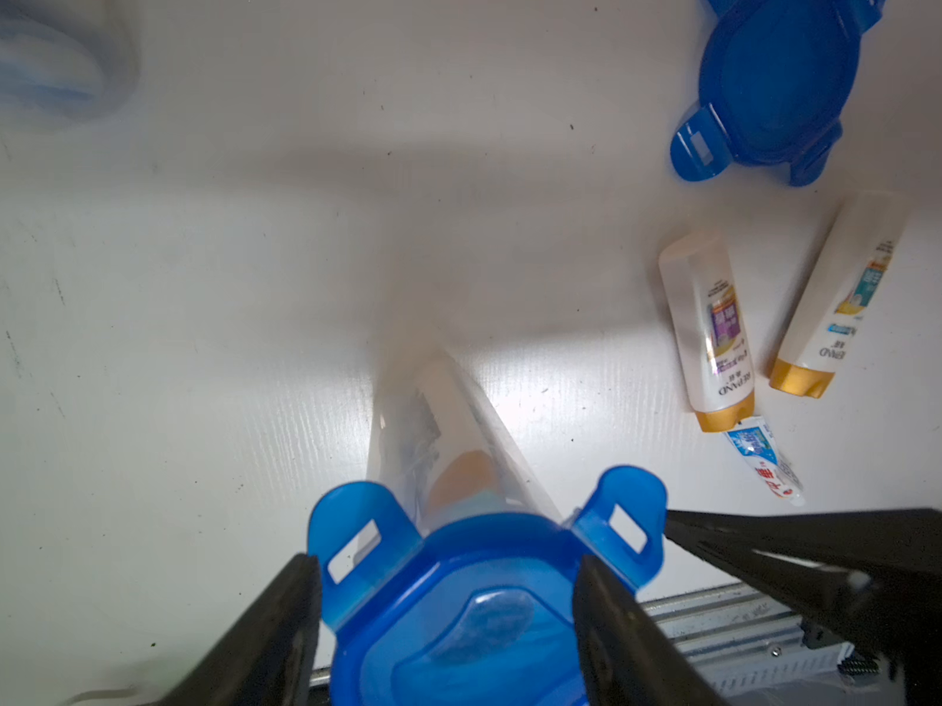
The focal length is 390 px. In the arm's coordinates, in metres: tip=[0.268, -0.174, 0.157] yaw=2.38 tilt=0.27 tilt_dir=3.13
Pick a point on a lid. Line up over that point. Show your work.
Lid: pixel (471, 599)
Where the gripper would land: (448, 575)
Gap right in the image ≈ 0.005 m
Gap up in the image ≈ -0.007 m
Image right, in the arm's axes = (cos(yaw), sin(yaw)) = (cos(2.38), sin(2.38)) = (-0.724, 0.690)
Image up, in the arm's axes = (-sin(yaw), cos(yaw)) = (-0.690, -0.724)
Move = gap right · image right + gap up · image up = 0.005 · (-0.724, 0.690) + (-0.007) · (-0.690, -0.724) = (0.001, 0.009) m
Target = tip + move = (0.268, -0.174) + (0.001, 0.009) = (0.269, -0.165) m
Length of the move = √(0.001² + 0.009²) = 0.009 m
Already lined up (within 0.02 m)? 0.009 < 0.02, so yes
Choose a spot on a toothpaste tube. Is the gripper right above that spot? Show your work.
Toothpaste tube: pixel (765, 465)
Where the gripper would land: (448, 575)
Gap right in the image ≈ 0.254 m
Gap up in the image ≈ -0.076 m, after correcting for the viewing angle (in raw pixels, the point is above the landing spot)
Image right, in the arm's axes = (cos(yaw), sin(yaw)) = (cos(2.38), sin(2.38)) = (-0.724, 0.690)
Image up, in the arm's axes = (-sin(yaw), cos(yaw)) = (-0.690, -0.724)
Move = gap right · image right + gap up · image up = 0.254 · (-0.724, 0.690) + (-0.076) · (-0.690, -0.724) = (-0.131, 0.230) m
Target = tip + move = (0.268, -0.174) + (-0.131, 0.230) = (0.137, 0.056) m
Length of the move = √((-0.131)² + 0.230²) = 0.265 m
Lined up (within 0.02 m)? 0.265 ≥ 0.02, so no
